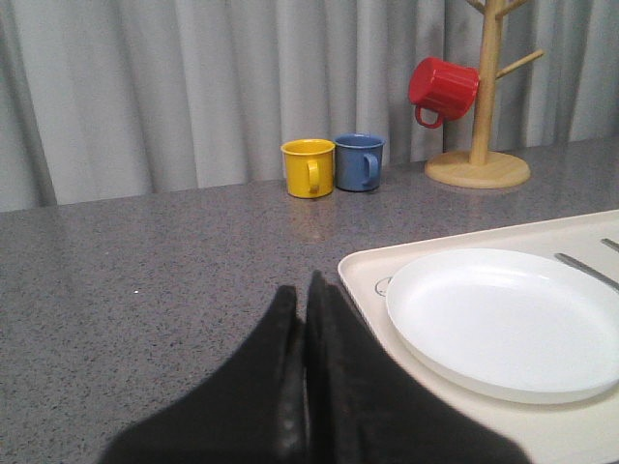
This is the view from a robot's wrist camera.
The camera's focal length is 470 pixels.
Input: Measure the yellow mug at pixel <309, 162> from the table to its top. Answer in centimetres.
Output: I'd say 7 cm.
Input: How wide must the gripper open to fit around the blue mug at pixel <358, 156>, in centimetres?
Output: 7 cm, roughly.
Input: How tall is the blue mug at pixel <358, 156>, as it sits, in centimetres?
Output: Its top is 7 cm up.
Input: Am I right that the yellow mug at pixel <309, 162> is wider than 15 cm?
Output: no
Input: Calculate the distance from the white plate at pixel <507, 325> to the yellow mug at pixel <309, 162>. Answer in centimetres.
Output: They're about 34 cm apart.
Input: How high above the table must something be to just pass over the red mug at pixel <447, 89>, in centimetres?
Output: It reaches 17 cm.
